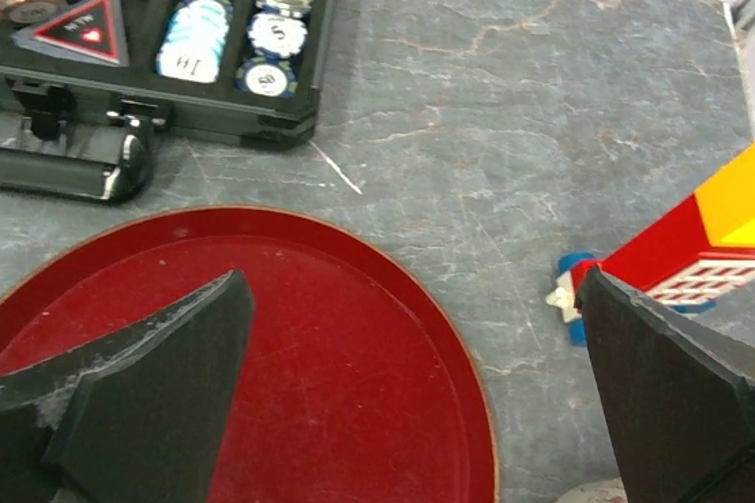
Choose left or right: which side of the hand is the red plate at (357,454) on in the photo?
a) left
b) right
a)
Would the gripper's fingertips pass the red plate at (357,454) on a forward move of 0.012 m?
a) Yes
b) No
b)
